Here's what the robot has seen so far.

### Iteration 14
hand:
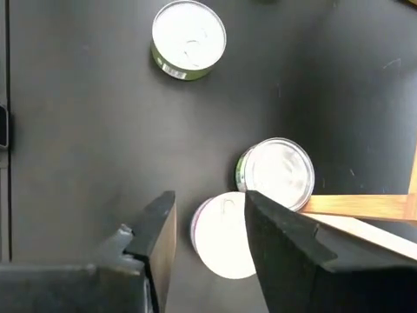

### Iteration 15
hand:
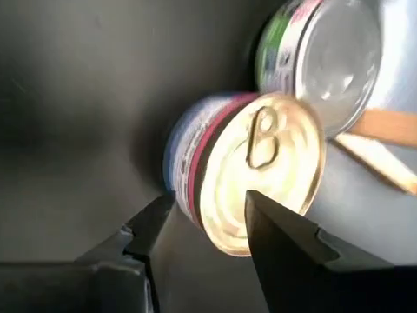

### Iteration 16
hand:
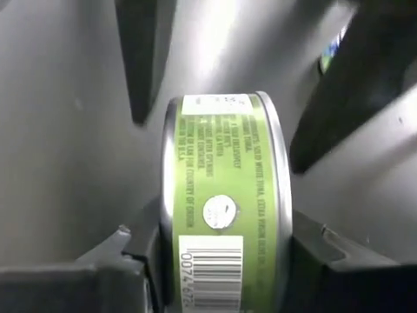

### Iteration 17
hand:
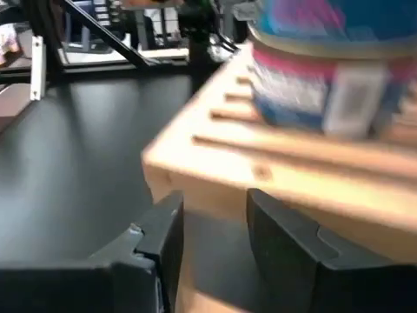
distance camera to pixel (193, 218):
12.7 inches
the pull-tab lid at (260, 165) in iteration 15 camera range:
5.4 inches
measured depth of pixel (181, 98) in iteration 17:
22.4 inches
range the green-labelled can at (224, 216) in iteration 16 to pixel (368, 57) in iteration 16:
2.3 inches
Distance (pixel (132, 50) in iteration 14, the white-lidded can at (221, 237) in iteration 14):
9.3 inches
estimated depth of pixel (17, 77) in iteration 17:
25.9 inches
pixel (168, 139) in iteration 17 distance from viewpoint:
6.3 inches
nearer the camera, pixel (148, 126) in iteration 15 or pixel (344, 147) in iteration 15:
Pixel (148, 126) in iteration 15
